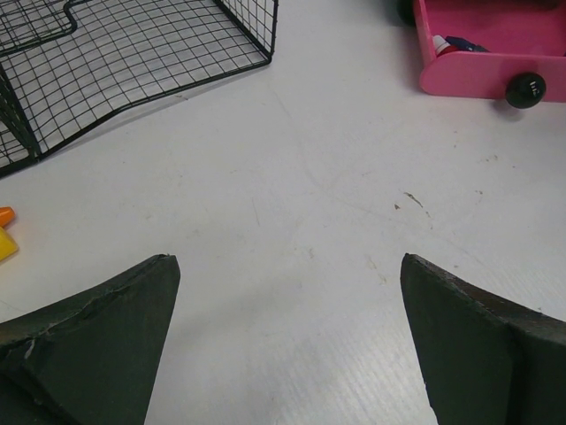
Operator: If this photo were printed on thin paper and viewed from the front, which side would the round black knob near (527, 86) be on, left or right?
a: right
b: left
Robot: a
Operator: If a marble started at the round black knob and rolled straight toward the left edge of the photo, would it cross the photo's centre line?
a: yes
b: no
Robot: a
